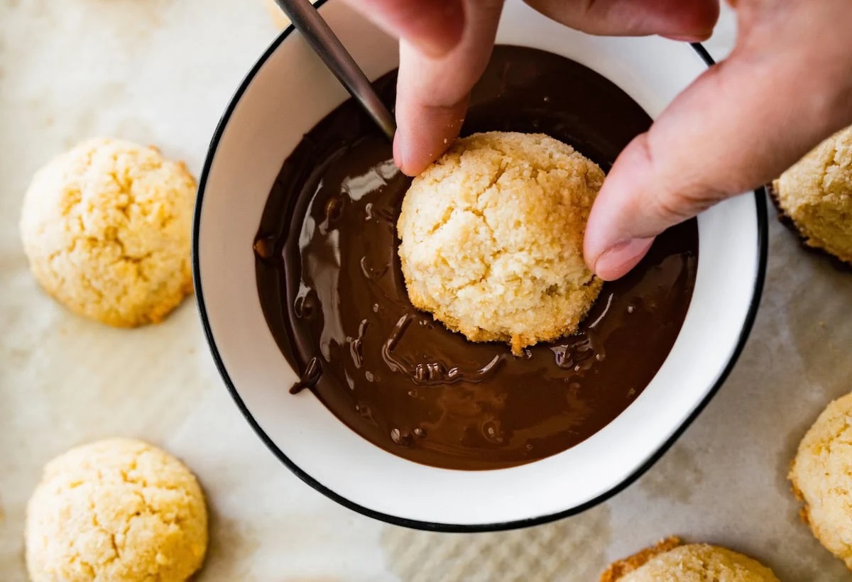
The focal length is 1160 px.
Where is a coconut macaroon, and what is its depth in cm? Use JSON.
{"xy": [501, 238], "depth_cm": 25.4}
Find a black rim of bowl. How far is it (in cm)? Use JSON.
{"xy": [431, 524], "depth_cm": 25.6}
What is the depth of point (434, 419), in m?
0.27
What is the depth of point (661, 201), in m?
0.23
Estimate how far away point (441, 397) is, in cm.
27.1
